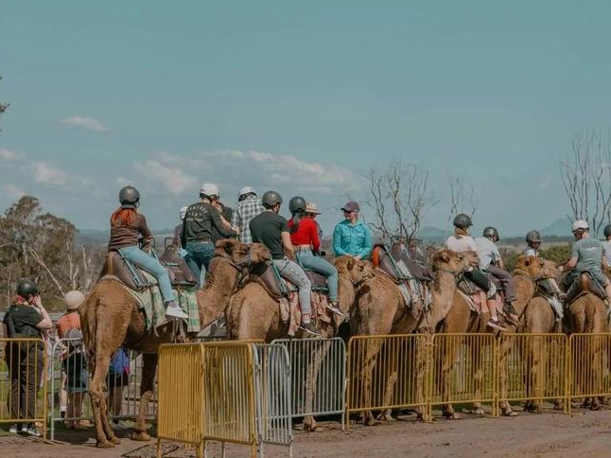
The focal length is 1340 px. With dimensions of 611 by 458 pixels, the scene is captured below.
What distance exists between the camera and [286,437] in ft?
49.5

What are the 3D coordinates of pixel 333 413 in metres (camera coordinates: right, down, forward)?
(0.42, 2.77, 20.15)

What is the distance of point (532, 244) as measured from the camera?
91.5 ft

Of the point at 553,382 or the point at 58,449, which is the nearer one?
the point at 58,449

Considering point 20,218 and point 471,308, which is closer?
point 471,308

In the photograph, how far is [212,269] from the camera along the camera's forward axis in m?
19.2

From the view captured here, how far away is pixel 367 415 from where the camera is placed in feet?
68.7

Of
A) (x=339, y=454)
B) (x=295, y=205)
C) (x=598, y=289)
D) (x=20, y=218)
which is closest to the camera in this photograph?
(x=339, y=454)

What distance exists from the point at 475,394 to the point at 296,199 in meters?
4.57

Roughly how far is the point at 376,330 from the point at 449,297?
227 centimetres

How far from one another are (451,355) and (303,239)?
3114 millimetres

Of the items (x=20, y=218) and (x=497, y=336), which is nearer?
(x=497, y=336)

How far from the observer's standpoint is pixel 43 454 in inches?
653

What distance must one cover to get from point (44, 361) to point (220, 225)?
3.55 meters

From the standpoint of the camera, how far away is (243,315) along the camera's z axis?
60.3ft

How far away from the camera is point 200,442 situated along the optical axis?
49.7 feet

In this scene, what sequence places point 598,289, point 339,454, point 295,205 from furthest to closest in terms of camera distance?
point 598,289
point 295,205
point 339,454

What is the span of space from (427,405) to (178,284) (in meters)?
5.01

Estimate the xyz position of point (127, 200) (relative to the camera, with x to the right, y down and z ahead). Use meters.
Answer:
(-2.35, -0.38, 17.58)

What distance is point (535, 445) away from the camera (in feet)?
59.1

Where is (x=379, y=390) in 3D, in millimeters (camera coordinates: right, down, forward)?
(1153, 2509, 20934)

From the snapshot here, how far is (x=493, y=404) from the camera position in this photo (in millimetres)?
22637

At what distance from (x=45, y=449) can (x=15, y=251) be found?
2340 inches
